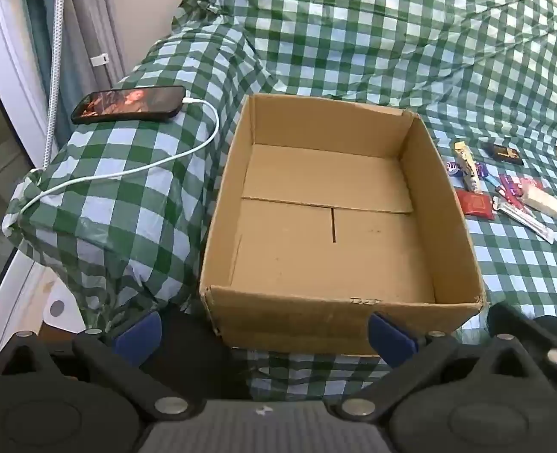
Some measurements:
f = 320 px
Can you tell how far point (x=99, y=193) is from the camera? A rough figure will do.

about 29 centimetres

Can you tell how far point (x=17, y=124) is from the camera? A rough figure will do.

about 76 centimetres

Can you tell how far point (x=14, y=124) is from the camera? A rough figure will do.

about 75 centimetres

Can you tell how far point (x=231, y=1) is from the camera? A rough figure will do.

about 64 centimetres

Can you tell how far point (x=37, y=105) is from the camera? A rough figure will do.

about 79 centimetres

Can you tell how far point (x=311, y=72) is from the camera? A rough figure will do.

about 74 centimetres

